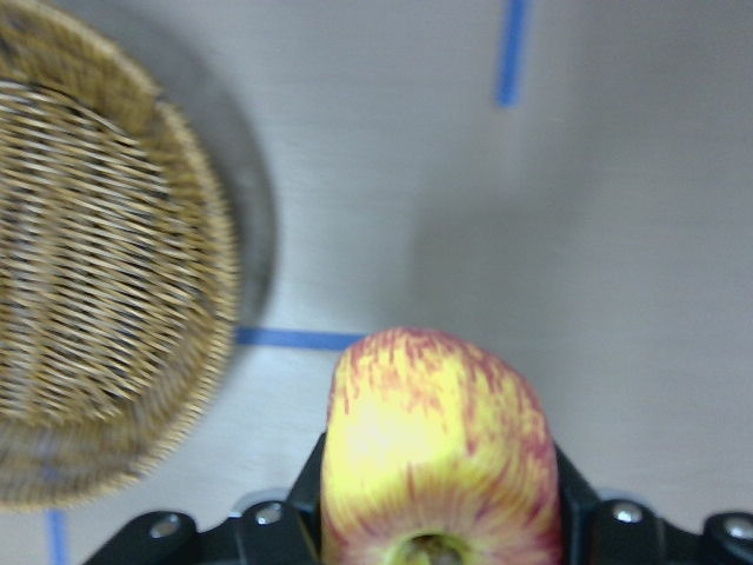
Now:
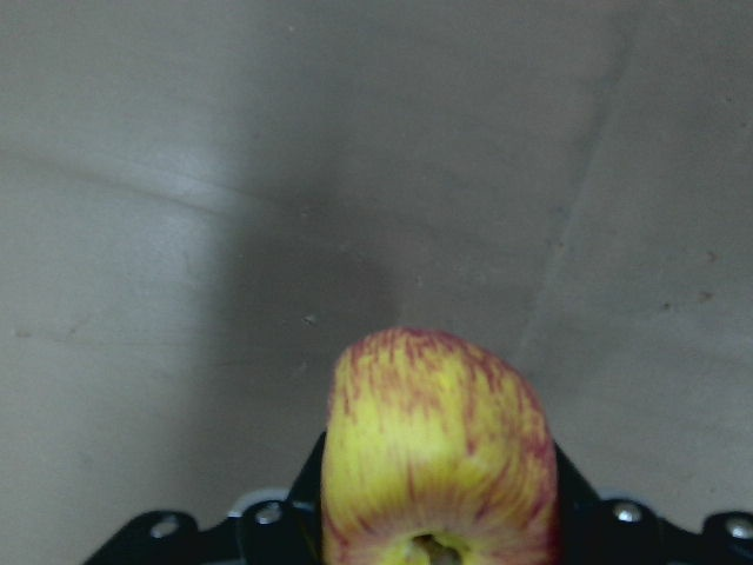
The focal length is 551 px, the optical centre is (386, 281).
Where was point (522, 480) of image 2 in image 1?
moved
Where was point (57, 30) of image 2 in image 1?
[675, 249]
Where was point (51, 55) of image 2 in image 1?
[671, 267]
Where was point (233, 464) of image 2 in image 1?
out of view
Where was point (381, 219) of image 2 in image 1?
out of view
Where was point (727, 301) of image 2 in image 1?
out of view
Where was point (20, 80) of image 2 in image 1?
[646, 289]
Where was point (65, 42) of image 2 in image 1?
[682, 256]
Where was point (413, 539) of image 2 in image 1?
moved
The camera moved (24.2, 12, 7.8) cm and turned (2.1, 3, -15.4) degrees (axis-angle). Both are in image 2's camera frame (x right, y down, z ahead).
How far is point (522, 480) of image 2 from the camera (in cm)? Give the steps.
In image 1: it moved, so can't triangulate
Estimated depth ≈ 11.1 cm
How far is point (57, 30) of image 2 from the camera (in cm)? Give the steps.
In image 1: (675, 249)
Lens distortion: small
With the camera's turn undone = (675, 249) rotated by (-2.1, -3, 15.4) degrees = (635, 342)
Shift in x = 635 - 57 = 578 px
Pixels from centre = 635 - 386 = 249 px
Depth = (focal length × move right - pixels from centre × move ahead) / shift = (551 × 24.2 - 249 × 7.8) / 578 = (13334.2 - 1942.2) / 578 = 11392 / 578 = 19.7 cm
